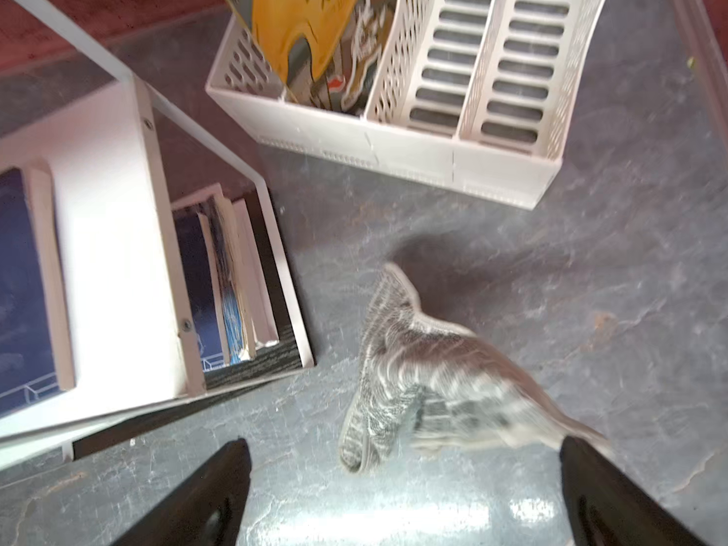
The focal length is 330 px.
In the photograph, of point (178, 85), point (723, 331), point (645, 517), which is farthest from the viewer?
point (178, 85)

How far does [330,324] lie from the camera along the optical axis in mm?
356

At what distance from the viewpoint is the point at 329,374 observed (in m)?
0.349

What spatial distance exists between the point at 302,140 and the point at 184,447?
329 millimetres

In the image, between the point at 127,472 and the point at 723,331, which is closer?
the point at 723,331

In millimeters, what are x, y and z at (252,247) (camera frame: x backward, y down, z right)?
(-377, -26, -118)

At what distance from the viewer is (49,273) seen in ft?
0.707

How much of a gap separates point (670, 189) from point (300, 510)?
1.515 feet

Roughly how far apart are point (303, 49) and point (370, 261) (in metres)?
0.186

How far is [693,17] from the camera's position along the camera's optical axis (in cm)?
32.7

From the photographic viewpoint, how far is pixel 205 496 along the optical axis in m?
0.081

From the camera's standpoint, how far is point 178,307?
0.203m

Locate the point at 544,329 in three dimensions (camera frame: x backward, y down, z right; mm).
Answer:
(-301, 50, 173)

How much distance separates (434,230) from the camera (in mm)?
343

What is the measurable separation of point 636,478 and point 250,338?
35.7 centimetres

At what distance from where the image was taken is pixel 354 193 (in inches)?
14.67

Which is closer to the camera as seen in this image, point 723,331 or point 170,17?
point 723,331

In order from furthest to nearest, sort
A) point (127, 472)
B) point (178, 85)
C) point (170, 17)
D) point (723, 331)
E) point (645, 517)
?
point (170, 17), point (178, 85), point (127, 472), point (723, 331), point (645, 517)

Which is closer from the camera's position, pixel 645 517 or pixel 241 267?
pixel 645 517

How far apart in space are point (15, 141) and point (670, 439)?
545mm

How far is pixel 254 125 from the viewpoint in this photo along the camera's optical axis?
0.370m

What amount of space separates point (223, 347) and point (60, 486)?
28.5 centimetres

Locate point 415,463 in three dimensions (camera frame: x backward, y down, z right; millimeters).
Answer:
(-315, 169, 51)
